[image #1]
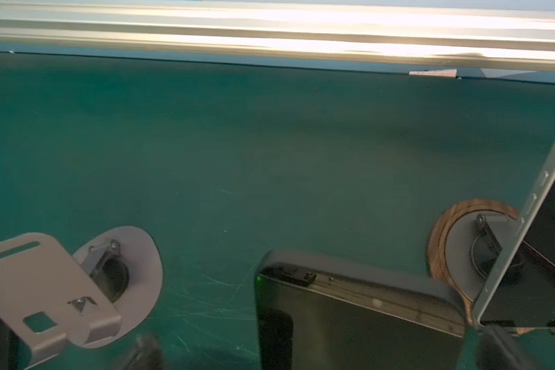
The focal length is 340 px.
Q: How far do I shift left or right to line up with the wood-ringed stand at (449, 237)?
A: Right: 107 mm
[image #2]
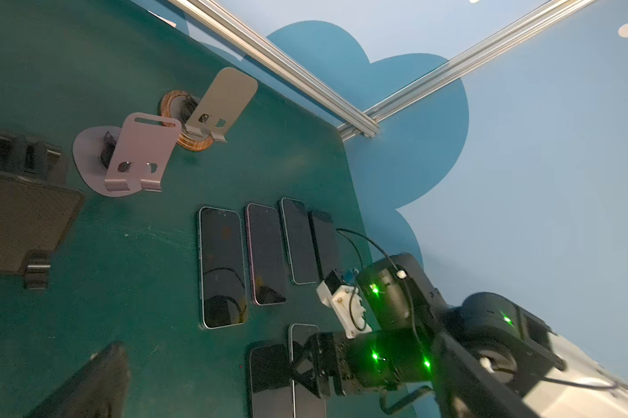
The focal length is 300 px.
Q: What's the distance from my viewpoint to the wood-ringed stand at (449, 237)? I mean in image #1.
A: 261 mm
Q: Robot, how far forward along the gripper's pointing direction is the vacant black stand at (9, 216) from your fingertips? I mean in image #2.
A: 114 mm
